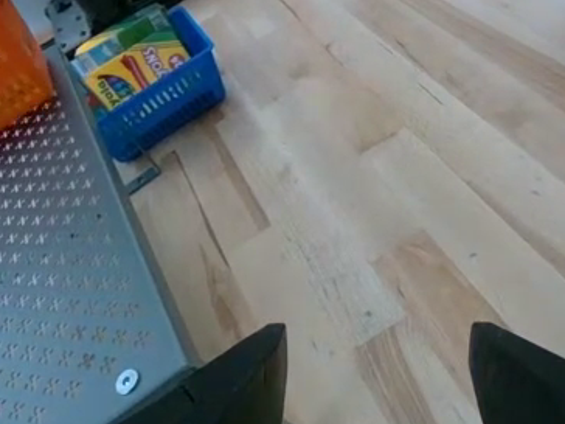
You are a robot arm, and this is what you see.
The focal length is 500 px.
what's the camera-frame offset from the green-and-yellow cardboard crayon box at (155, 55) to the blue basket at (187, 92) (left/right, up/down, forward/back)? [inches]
1.2 in to the right, 1.5 in down and 0.2 in back
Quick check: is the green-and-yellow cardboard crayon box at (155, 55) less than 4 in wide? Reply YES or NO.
YES
